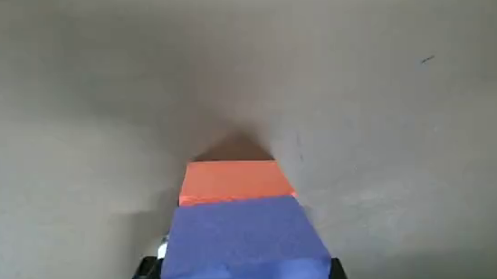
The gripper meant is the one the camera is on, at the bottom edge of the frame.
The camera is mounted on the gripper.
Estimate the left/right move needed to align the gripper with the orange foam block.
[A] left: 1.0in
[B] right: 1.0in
A
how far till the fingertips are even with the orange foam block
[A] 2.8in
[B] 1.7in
B
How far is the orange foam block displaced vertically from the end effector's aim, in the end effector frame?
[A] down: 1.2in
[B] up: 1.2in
B
